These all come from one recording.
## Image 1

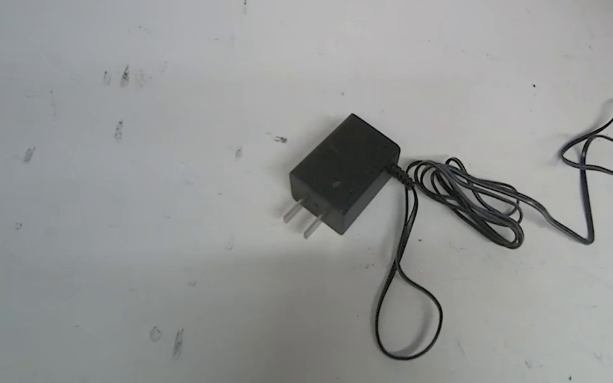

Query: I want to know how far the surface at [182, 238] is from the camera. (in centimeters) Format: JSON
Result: {"answer_cm": 23.5}
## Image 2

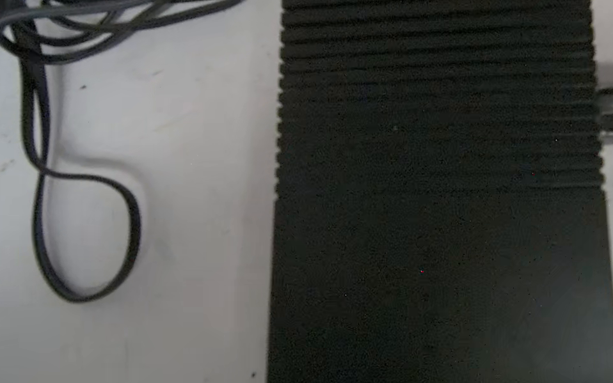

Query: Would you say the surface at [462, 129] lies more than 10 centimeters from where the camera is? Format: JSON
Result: {"answer": false}
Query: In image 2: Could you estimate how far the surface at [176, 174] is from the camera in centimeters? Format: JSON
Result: {"answer_cm": 13.4}
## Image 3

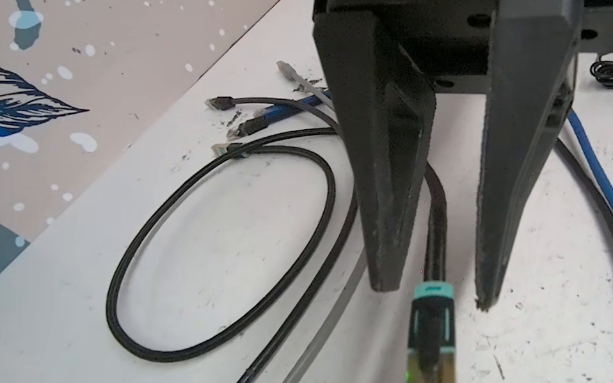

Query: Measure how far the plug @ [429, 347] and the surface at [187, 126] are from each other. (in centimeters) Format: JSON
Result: {"answer_cm": 49.6}
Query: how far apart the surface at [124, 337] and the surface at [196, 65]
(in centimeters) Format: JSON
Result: {"answer_cm": 43.5}
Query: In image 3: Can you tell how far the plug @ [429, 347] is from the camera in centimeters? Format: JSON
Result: {"answer_cm": 9.7}
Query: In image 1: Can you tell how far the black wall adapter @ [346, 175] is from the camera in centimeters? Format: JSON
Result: {"answer_cm": 21.8}
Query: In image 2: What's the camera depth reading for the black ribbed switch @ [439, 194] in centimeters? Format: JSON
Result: {"answer_cm": 7.6}
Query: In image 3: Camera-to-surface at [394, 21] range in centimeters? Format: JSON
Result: {"answer_cm": 12.3}
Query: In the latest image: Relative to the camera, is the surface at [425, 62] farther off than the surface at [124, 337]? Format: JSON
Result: {"answer": false}
